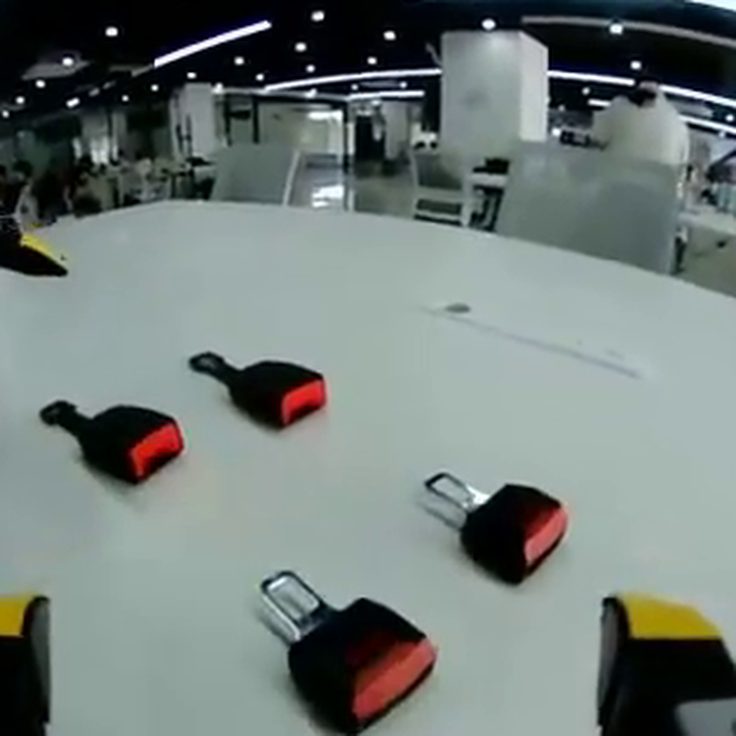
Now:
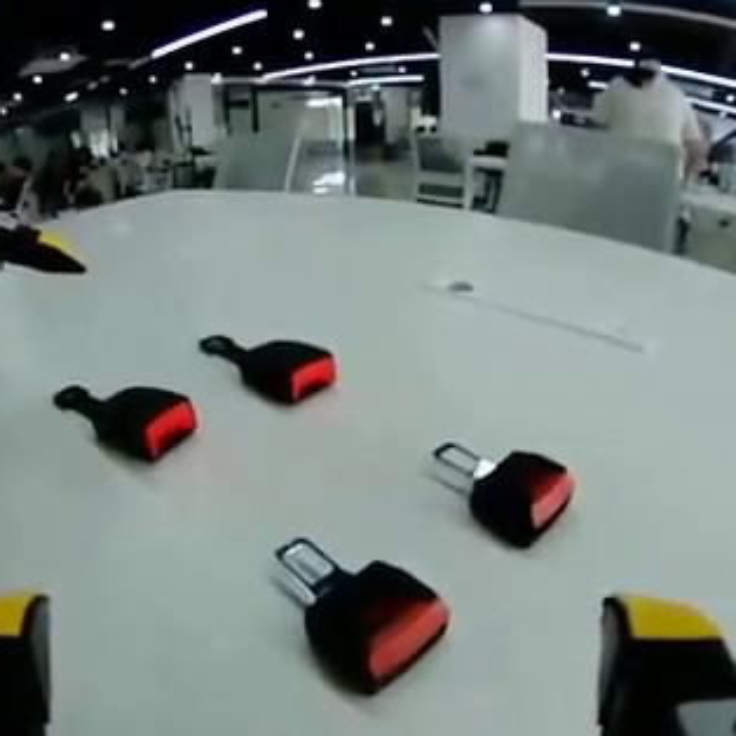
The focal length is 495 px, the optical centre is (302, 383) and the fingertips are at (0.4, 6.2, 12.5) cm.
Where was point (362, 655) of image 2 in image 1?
[346, 695]
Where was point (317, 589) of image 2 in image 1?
[303, 625]
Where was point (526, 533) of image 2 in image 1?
[518, 569]
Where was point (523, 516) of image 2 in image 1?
[516, 553]
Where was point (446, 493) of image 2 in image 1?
[437, 525]
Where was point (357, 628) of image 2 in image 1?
[342, 667]
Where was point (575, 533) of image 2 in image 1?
[568, 568]
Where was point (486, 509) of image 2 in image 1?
[477, 544]
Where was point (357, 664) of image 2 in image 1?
[340, 705]
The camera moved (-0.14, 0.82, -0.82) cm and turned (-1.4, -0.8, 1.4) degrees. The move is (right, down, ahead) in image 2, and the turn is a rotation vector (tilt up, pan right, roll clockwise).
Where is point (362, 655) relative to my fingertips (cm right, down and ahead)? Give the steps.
In image 1: (346, 695)
Lens distortion: too large to triangulate
Depth ≈ 17.2 cm
Right of the camera ≈ 2.3 cm
Down from the camera ≈ 10.7 cm
Offset = (right, down, depth) − fingertips = (2.3, 10.7, 17.2) − (0.4, 6.2, 12.5) = (1.9, 4.5, 4.7) cm
Between the fingers? no
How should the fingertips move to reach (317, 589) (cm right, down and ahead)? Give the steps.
In image 1: (303, 625)
Lens distortion: too large to triangulate
Depth ≈ 22.2 cm
Right of the camera ≈ 0.7 cm
Down from the camera ≈ 9.9 cm
Offset = (right, down, depth) − fingertips = (0.7, 9.9, 22.2) − (0.4, 6.2, 12.5) = (0.3, 3.7, 9.7) cm
Between the fingers? no
